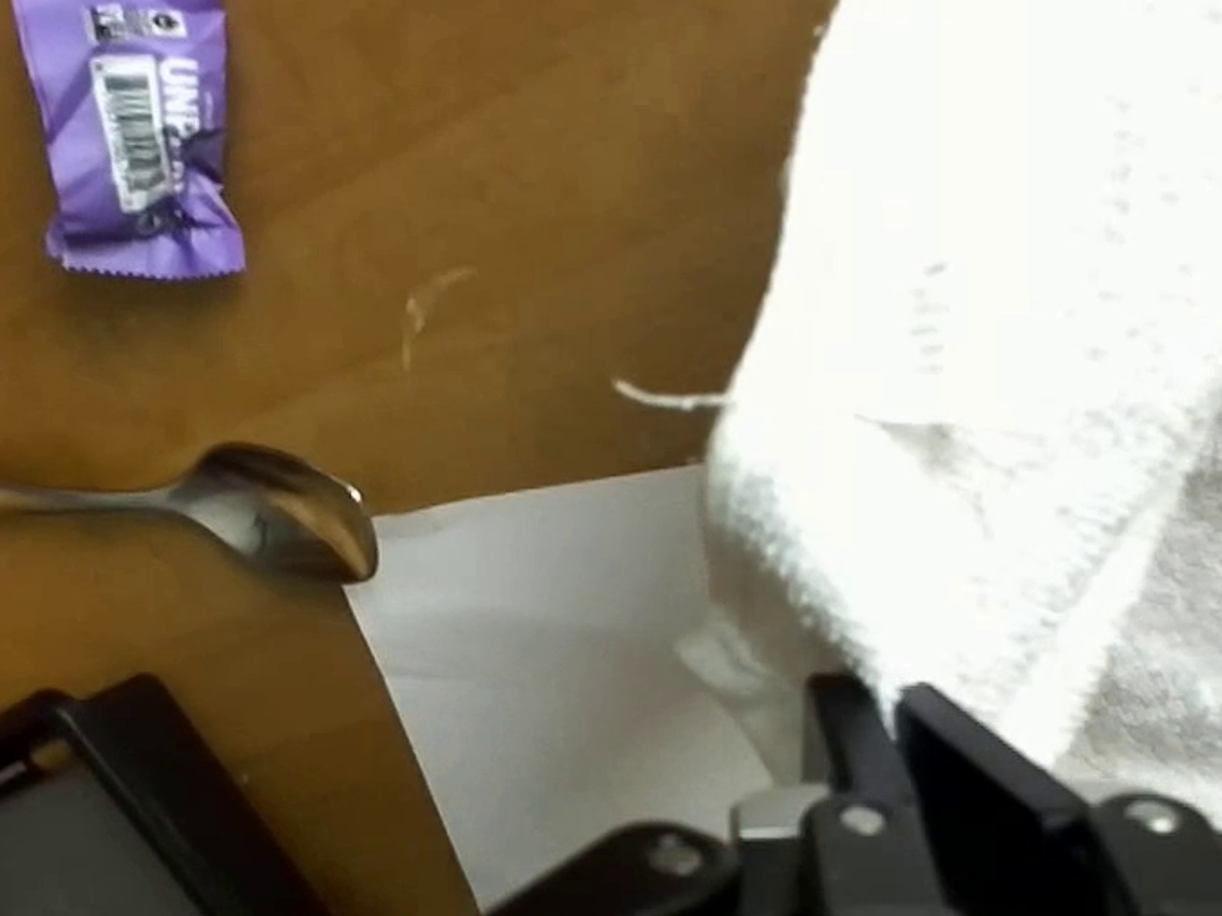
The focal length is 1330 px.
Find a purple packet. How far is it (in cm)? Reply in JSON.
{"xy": [114, 22], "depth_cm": 29.2}
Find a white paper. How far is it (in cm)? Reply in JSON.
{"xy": [533, 601], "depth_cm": 36.0}
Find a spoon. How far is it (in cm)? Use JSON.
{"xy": [283, 515], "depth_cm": 34.9}
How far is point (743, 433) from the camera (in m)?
0.165
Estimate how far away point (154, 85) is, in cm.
29.6
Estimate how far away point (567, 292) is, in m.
0.312
